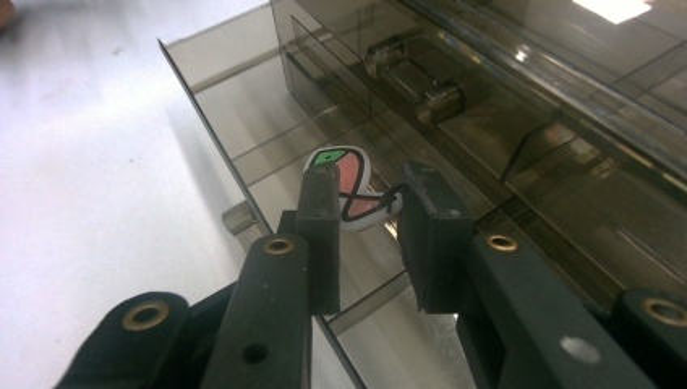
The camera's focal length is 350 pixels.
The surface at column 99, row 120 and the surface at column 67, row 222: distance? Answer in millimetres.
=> 76
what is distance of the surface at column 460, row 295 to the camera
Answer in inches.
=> 3.1
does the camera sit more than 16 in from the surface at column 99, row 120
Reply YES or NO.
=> NO
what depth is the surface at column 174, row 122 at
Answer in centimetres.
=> 22.0
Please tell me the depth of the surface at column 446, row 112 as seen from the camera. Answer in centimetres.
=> 9.9
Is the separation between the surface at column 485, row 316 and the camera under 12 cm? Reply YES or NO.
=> YES
